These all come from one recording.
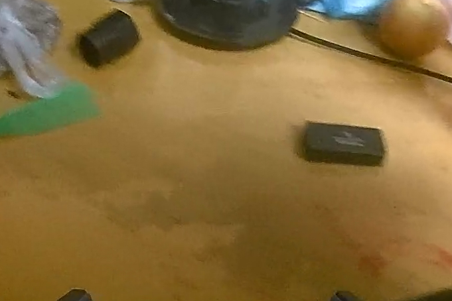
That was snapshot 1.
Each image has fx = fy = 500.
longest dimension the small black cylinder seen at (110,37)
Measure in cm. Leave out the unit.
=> 5.6
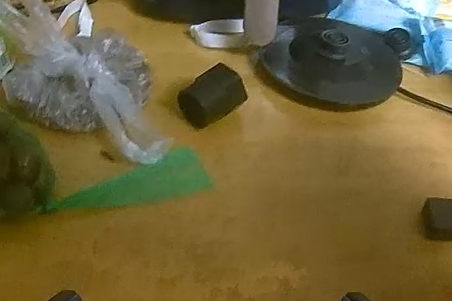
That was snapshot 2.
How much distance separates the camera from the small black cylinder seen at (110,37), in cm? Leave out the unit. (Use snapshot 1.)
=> 40.6
